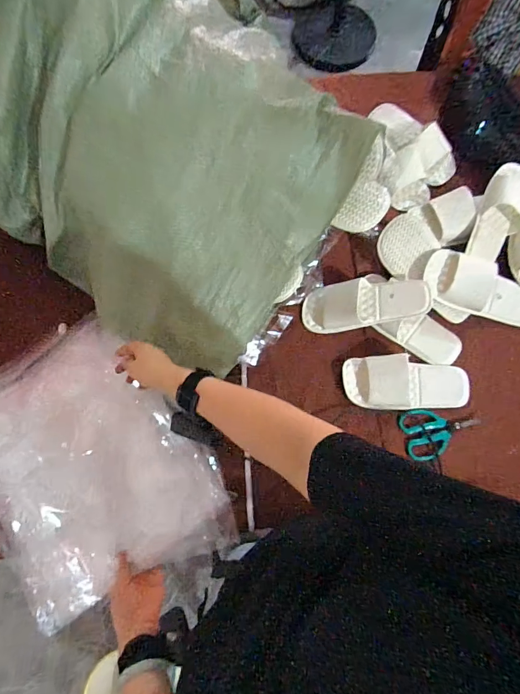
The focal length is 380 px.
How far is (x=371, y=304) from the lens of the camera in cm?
73.4

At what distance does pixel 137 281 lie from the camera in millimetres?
607

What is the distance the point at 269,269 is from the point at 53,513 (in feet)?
1.704

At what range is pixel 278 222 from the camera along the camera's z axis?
0.628 metres

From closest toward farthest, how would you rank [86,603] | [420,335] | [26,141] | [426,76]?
[86,603] → [26,141] → [420,335] → [426,76]

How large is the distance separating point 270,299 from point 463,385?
395 millimetres

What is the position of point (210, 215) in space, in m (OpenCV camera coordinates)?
(-0.075, -0.194, 0.593)

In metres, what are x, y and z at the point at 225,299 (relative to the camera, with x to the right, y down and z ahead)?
(-0.057, -0.075, 0.628)

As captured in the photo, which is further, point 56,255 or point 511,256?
point 511,256

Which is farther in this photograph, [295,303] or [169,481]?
[295,303]

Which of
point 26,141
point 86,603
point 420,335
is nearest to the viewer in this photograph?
point 86,603

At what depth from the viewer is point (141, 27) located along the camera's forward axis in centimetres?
57.7

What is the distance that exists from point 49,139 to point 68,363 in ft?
1.067

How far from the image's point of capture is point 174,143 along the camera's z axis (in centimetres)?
55.1

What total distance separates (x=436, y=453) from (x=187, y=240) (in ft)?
1.842

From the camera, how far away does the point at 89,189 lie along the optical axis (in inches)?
22.59

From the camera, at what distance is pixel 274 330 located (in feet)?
2.295

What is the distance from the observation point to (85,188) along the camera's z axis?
0.575m

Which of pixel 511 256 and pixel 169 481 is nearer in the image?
pixel 169 481

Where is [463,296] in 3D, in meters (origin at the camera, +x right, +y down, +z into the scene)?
(0.392, -0.092, 0.754)

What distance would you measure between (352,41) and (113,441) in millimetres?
2403

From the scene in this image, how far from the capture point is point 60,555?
1.797ft

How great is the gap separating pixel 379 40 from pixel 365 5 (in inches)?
6.61
